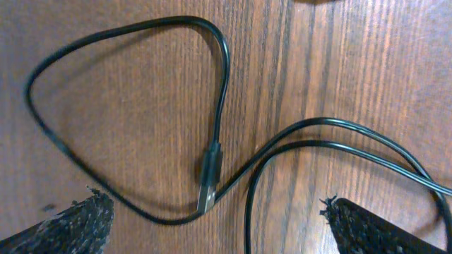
Operator: The plug is the target. How far do I shift sideways and vertically to align? (Unit: millimeters) Format: JSON Count right and down as positive.
Robot: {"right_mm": -7, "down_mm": -3}
